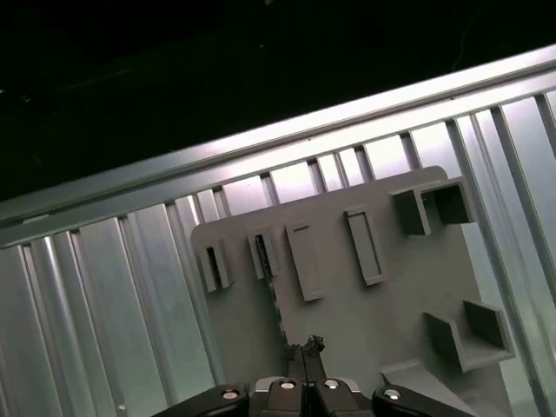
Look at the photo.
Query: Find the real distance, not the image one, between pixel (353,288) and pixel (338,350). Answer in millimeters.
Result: 48 millimetres.
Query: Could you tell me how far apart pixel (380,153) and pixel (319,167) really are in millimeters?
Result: 51 millimetres.
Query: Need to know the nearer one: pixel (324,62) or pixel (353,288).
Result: Pixel (353,288).
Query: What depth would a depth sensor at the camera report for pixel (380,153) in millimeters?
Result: 278 millimetres.
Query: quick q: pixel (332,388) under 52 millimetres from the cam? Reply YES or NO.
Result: NO.
